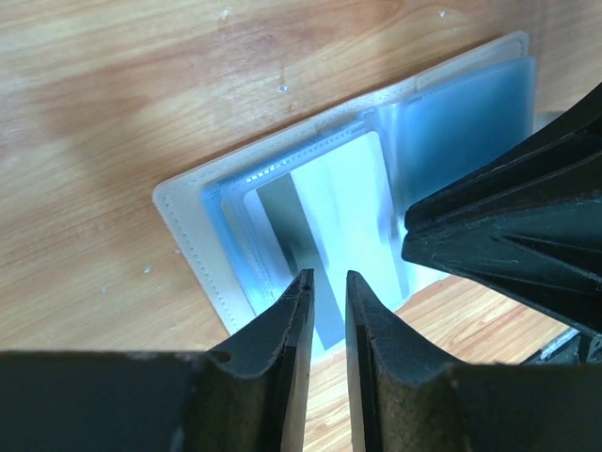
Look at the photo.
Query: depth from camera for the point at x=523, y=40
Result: It's 16.9cm away.
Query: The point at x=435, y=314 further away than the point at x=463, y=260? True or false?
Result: True.
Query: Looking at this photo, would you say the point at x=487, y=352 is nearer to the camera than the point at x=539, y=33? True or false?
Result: False.
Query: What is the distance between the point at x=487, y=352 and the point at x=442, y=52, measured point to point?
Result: About 20.5cm, straight-line.
